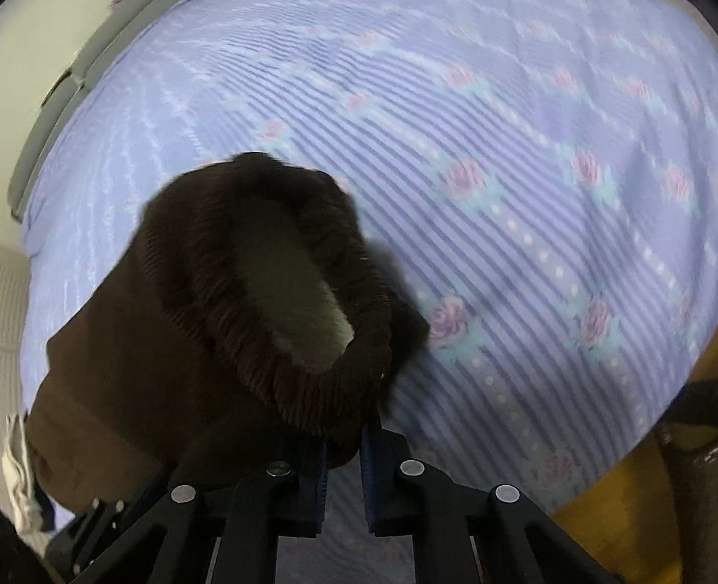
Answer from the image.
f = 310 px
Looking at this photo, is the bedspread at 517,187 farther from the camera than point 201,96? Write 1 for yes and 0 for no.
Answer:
0
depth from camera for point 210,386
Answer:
The depth is 117 mm.
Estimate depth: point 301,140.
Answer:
Roughly 174 mm.
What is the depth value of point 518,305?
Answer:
Around 113 mm.
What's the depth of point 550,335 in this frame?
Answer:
Depth: 106 mm.
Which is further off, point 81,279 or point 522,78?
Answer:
Point 81,279 is further away.
